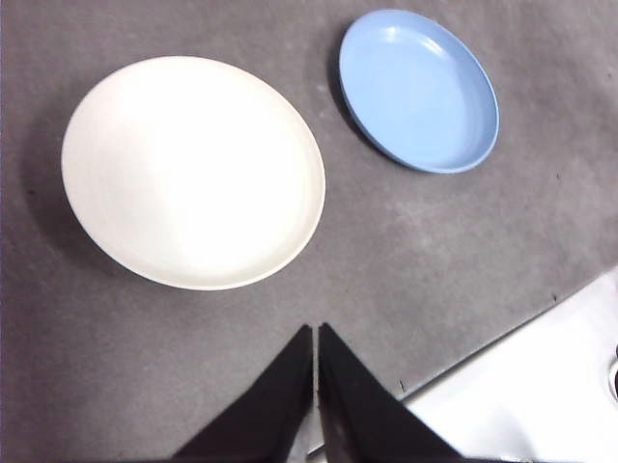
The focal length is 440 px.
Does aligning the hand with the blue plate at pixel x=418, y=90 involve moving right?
Yes.
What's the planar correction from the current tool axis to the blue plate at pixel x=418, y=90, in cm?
Right: 12 cm, then up: 5 cm.
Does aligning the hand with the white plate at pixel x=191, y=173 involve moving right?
No.
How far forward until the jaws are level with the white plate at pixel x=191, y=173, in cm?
26 cm.
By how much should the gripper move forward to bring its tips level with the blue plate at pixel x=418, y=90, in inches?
17 in.
